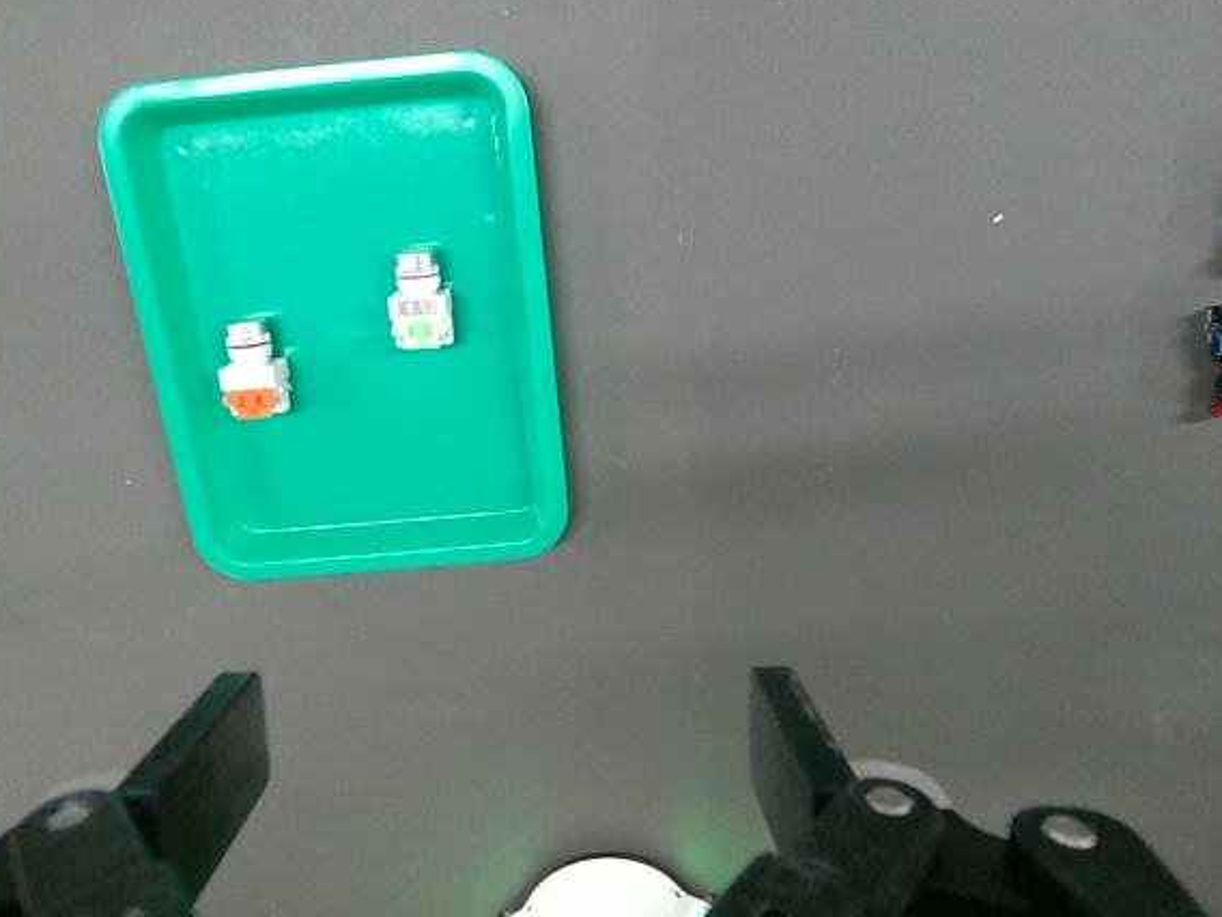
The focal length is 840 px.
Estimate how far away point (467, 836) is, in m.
0.688
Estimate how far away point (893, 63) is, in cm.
51.4
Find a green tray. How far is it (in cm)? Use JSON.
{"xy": [267, 190], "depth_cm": 53.7}
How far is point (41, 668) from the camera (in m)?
0.642
